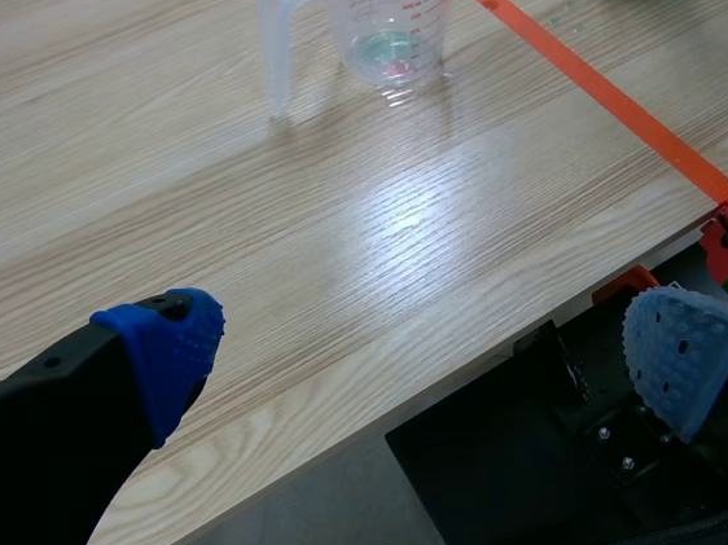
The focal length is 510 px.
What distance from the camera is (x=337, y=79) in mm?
372

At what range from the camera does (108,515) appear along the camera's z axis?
0.241 m

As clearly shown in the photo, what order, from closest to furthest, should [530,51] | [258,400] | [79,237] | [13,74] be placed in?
[258,400] < [79,237] < [530,51] < [13,74]

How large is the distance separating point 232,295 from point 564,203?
0.664ft

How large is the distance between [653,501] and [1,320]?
490mm

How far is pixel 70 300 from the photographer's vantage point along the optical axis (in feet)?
0.992

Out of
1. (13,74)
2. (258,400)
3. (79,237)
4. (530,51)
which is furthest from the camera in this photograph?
(13,74)

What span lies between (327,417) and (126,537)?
0.354 ft

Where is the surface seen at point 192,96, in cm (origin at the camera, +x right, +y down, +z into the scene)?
(-12.5, -12.8, 37.8)

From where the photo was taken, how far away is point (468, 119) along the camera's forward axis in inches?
13.45

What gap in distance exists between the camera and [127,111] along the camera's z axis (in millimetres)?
377

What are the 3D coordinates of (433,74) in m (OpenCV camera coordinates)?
(0.050, -0.141, 0.366)

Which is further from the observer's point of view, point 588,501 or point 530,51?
point 588,501

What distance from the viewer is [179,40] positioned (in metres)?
0.412

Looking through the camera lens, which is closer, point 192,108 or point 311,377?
point 311,377

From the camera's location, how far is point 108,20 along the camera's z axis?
434 millimetres

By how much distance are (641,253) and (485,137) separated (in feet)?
0.396

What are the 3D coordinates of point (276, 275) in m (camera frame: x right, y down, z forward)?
(-0.050, 0.002, 0.297)

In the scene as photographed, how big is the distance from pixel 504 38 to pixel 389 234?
0.191m

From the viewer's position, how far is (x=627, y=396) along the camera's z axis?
0.446 m

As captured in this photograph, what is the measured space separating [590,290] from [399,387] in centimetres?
12.0

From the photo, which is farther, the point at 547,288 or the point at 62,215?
the point at 62,215

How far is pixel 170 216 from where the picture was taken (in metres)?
0.326
